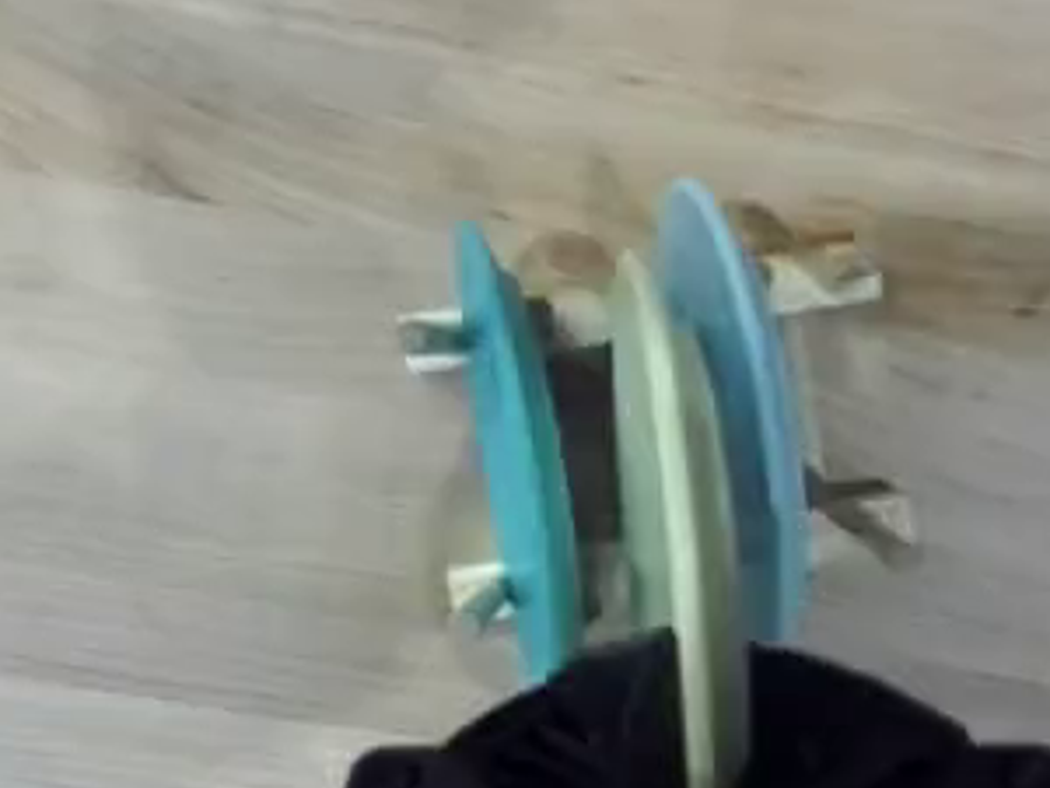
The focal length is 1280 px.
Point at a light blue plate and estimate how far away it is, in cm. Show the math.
Pixel: (712, 278)
Opposite edges: (689, 178), (798, 624)
Size in the image = √((798 - 689)² + (624 - 178)²) = 459 px
Real size ≈ 9.1 cm
Distance from the camera = focal length · real size / size in the image = 1280 · 9.1 / 459 = 25.4 cm
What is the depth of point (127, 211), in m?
0.34
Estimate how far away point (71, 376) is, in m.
0.34
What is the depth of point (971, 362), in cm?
35.4
